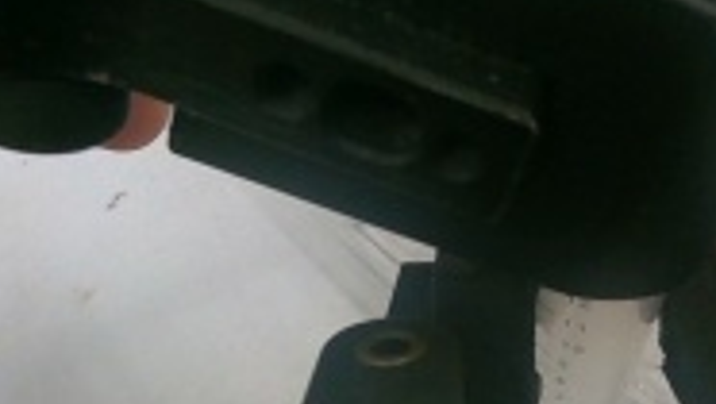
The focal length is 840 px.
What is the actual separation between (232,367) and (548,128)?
0.19m

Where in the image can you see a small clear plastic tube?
(583, 382)

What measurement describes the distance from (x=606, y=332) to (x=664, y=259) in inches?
1.61

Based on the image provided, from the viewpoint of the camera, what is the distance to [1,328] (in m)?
0.27

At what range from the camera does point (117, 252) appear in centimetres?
28.7

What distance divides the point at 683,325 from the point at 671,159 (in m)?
0.04

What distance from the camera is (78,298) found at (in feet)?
0.91

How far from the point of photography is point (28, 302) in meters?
0.28

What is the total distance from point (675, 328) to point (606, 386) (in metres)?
0.01

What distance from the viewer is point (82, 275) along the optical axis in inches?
11.13

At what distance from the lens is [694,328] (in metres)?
0.10

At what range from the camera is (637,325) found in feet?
0.35

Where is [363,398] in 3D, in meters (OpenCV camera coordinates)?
(0.001, 0.019, 0.080)

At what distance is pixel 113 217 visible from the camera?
299 millimetres

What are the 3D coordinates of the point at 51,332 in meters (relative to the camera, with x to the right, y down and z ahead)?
(-0.087, 0.039, 0.268)
